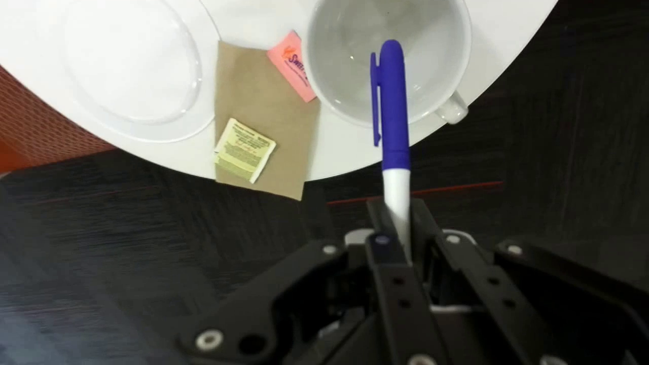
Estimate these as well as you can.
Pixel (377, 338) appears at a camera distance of 0.086 m.
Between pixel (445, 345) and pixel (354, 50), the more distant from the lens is pixel (354, 50).
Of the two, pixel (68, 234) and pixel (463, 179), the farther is pixel (68, 234).
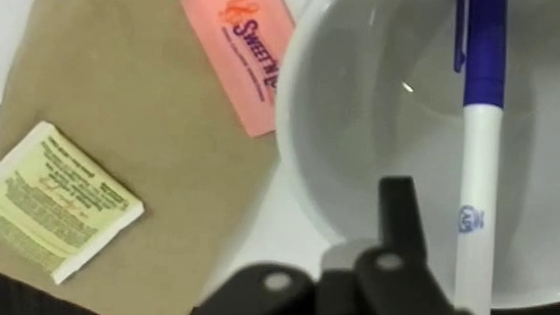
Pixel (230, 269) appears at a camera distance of 0.338 m.
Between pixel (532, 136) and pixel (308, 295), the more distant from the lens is pixel (532, 136).
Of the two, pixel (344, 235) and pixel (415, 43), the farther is pixel (415, 43).
